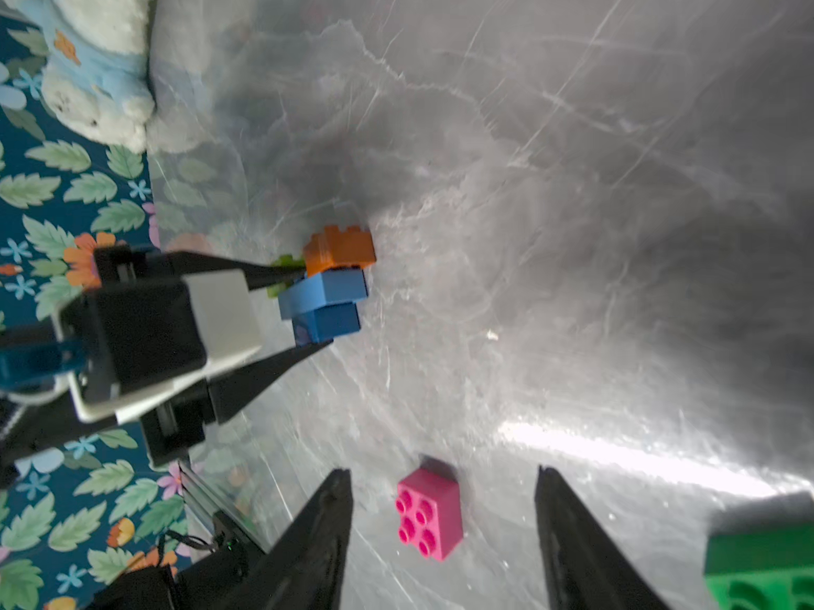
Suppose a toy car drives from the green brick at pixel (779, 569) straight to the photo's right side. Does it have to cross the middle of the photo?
No.
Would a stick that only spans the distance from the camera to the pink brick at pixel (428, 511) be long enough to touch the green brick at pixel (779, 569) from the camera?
Yes.
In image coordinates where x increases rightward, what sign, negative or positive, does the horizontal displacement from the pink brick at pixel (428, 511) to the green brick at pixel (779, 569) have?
Positive.
